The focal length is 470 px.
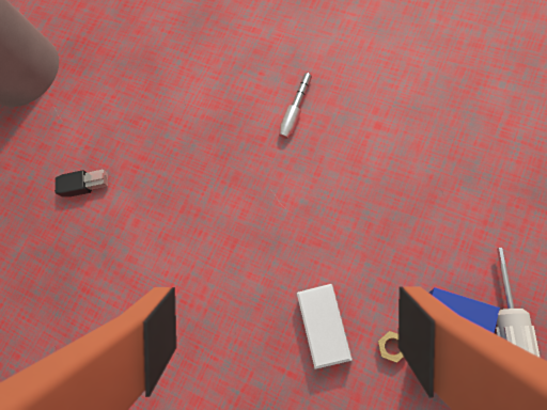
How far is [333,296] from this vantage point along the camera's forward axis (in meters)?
0.30

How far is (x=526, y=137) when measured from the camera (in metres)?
0.32

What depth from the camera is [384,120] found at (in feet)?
1.12

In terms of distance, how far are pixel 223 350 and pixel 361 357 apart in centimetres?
9.0

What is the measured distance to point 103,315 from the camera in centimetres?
33.7

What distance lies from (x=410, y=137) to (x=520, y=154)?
0.07 meters

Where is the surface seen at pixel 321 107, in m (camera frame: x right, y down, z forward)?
(0.035, -0.073, 0.352)

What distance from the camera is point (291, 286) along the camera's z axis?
318mm

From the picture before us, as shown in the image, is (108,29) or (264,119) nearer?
(264,119)

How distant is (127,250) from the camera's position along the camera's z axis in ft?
1.14

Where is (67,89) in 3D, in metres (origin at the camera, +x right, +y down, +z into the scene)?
(-0.174, -0.098, 0.401)

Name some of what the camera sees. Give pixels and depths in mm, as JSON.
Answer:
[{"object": "nut", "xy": [383, 349], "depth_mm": 288}, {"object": "block", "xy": [324, 326], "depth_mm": 291}, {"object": "plug", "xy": [294, 109], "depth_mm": 344}]

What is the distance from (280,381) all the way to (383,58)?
0.24 m

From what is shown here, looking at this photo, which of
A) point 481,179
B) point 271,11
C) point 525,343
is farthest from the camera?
point 271,11

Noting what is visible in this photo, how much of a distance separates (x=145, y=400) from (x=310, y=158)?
0.656 feet

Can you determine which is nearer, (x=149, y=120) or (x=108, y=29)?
(x=149, y=120)

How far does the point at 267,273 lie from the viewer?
1.062ft

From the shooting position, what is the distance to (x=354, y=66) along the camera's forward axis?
357 millimetres
